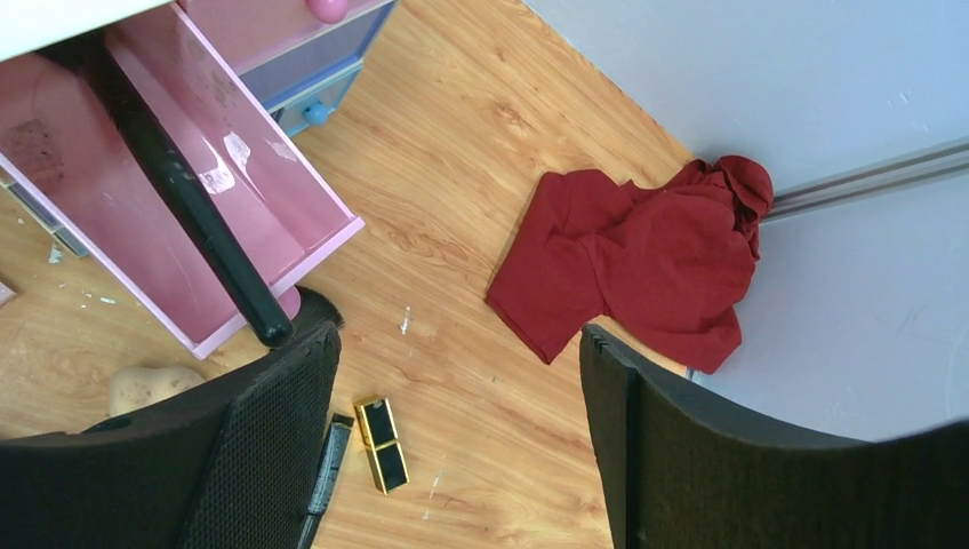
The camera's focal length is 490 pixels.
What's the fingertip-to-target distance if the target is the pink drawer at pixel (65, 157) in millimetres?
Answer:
Approximately 185 mm.
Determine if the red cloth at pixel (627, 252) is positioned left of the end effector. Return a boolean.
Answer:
False
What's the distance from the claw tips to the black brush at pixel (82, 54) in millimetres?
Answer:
Approximately 187 mm.
